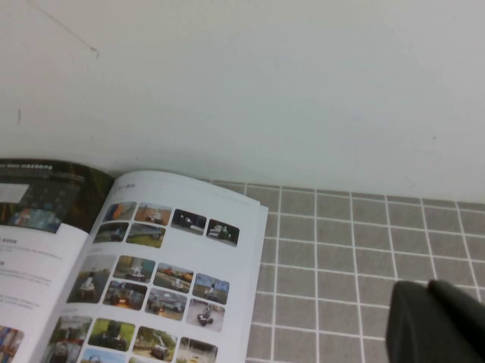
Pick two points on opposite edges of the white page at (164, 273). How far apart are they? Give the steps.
Actual size ≈ 19.2 cm
Edges: (86, 261), (255, 287)
Apparent size = sqrt((255 - 86)^2 + (287 - 261)^2) = 171 px
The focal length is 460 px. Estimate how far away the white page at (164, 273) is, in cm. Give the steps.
Depth = focal length * actual size / apparent size = 460 * 19.2 / 171 = 51.6 cm
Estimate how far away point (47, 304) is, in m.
0.49
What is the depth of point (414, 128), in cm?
52.1
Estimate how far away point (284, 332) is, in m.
0.50
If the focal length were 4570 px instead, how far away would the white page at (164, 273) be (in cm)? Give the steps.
Depth = focal length * actual size / apparent size = 4570 * 19.2 / 171 = 513.1 cm
